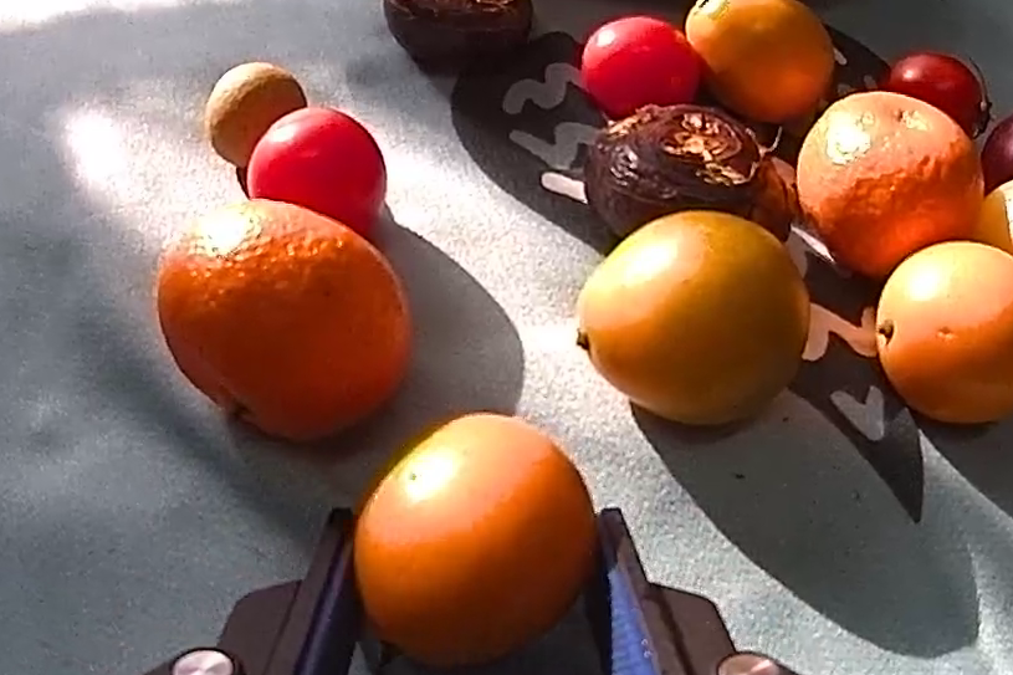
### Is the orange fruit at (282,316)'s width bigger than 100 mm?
no

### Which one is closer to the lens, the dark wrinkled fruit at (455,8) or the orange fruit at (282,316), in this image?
The orange fruit.

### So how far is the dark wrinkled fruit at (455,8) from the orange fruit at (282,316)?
Around 4.6 in, point to point.

